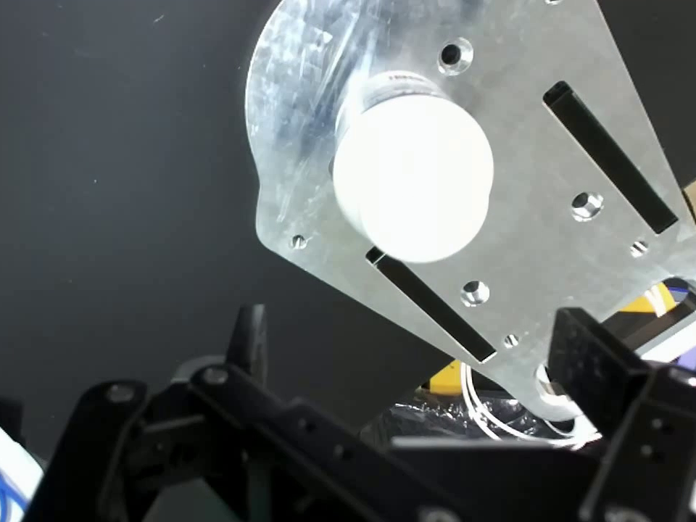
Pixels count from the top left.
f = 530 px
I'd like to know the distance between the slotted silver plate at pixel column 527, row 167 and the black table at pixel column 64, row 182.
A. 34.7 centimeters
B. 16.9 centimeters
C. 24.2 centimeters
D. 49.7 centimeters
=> C.
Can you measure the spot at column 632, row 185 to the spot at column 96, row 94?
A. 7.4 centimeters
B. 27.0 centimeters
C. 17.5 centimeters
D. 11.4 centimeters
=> B.
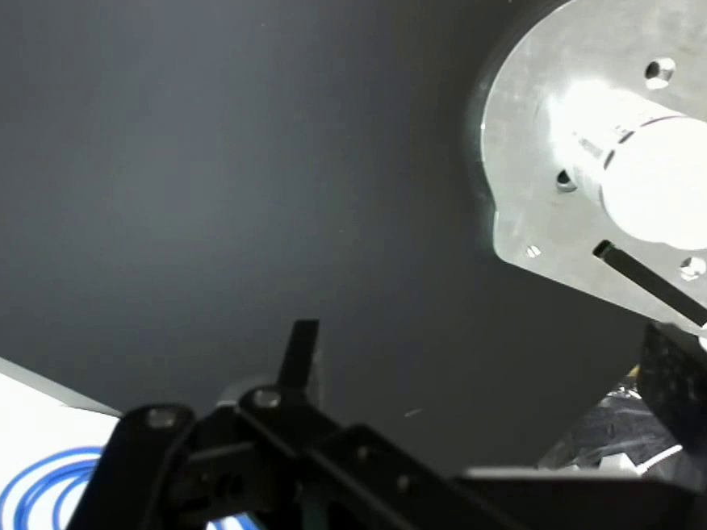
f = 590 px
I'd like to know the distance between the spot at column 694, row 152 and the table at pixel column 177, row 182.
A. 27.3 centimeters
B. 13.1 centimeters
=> A.
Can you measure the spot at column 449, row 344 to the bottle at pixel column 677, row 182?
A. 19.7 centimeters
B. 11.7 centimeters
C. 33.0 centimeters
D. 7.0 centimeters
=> A.
